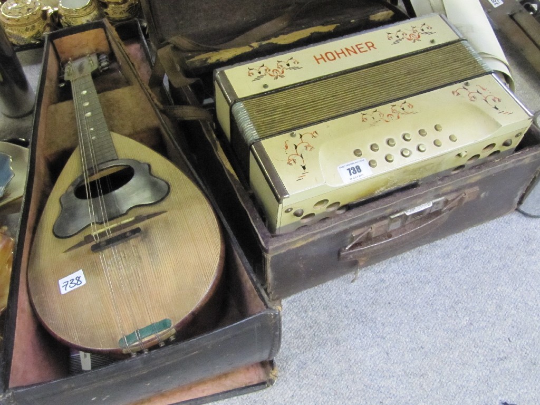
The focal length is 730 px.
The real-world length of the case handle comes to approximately 15 centimetres.
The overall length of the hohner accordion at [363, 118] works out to 27 centimetres.
